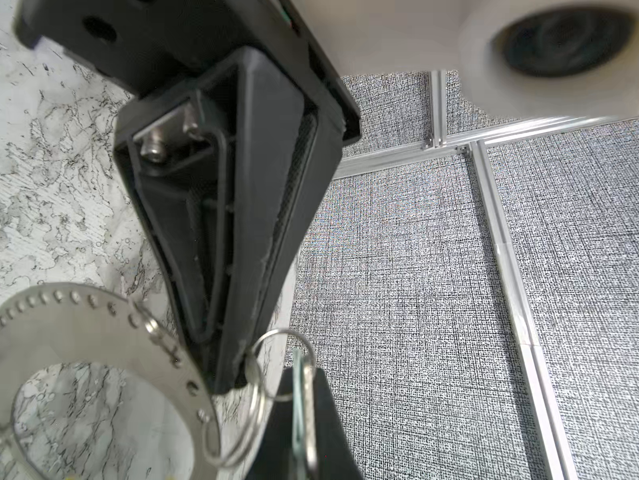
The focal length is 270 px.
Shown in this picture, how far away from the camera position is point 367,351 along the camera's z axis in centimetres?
61.0

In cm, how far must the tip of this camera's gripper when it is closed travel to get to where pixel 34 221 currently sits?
29.4

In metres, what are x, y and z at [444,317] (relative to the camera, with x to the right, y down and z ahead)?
(0.262, 0.151, 0.586)

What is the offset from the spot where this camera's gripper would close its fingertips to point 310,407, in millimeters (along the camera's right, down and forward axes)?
(3, -5, -23)

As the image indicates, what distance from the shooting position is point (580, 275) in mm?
530

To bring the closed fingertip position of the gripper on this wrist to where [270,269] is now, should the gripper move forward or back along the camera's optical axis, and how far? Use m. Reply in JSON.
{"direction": "back", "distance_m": 0.017}

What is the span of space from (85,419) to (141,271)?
14.4cm

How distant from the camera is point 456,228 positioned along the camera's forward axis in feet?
2.174

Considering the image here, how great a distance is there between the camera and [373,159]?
2.723 feet

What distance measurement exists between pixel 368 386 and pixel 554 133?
71.6cm

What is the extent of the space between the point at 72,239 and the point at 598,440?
739 millimetres

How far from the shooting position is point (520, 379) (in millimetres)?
496

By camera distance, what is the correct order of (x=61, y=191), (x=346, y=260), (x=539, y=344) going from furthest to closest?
(x=346, y=260)
(x=539, y=344)
(x=61, y=191)

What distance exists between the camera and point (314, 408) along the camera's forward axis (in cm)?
7.3

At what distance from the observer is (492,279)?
0.584m

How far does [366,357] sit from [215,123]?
2.020ft

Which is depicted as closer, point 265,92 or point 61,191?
point 265,92

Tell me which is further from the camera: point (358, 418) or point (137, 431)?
point (358, 418)

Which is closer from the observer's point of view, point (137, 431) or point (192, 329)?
point (192, 329)

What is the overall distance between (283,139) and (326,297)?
65.3cm

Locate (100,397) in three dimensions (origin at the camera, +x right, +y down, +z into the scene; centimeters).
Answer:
(-22.6, 15.2, 27.0)

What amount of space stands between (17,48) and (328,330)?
2.111ft

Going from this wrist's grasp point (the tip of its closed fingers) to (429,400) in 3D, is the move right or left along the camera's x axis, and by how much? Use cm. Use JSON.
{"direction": "right", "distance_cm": 21.3}

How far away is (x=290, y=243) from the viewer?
0.272 ft

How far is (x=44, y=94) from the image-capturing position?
0.792 ft

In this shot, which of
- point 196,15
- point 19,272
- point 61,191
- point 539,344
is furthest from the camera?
point 539,344

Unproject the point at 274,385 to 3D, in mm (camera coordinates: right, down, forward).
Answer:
(-96, 281, 563)
